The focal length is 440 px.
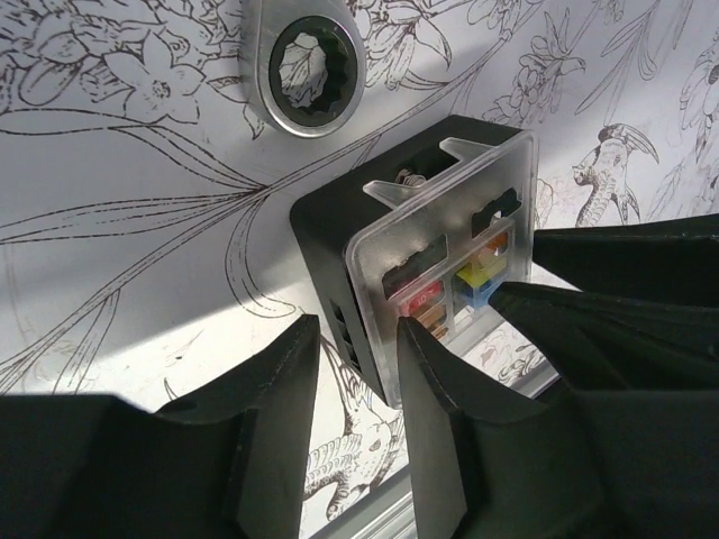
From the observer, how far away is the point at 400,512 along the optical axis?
0.316 metres

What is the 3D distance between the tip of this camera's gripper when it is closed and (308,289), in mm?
26

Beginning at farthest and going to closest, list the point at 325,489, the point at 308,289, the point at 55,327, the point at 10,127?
the point at 325,489, the point at 308,289, the point at 55,327, the point at 10,127

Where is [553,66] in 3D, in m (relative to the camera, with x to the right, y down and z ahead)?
(0.089, -0.094, 0.201)

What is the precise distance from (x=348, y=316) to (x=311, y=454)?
0.104 meters

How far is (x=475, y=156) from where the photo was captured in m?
0.143

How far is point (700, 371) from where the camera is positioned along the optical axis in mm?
130

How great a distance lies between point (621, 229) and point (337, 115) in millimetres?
116

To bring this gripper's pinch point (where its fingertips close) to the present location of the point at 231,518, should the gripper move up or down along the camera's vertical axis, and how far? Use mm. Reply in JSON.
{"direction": "down", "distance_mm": 17}

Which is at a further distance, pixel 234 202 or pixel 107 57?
pixel 234 202

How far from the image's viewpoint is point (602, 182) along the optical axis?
0.926 feet

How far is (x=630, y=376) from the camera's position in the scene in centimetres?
15.0

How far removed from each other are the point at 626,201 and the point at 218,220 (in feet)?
0.988

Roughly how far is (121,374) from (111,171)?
64 mm

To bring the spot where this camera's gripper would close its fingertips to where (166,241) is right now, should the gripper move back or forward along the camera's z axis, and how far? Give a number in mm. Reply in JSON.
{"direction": "back", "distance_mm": 22}

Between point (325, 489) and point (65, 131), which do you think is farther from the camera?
point (325, 489)

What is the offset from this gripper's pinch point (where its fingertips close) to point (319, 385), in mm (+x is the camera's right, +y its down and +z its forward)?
(-12, 34, 49)

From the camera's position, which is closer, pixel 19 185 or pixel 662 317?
pixel 19 185

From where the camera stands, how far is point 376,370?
0.524 feet

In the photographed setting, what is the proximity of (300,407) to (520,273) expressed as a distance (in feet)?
0.397

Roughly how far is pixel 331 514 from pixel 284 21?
9.96 inches

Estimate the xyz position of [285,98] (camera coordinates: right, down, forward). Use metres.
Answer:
(-0.020, -0.047, 0.120)

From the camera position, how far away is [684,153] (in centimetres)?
34.7

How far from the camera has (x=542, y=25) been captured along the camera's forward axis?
184mm

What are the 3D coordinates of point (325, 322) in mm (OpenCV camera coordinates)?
(-14, 21, 182)

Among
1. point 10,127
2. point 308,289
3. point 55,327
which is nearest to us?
point 10,127

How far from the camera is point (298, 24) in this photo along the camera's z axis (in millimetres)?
112
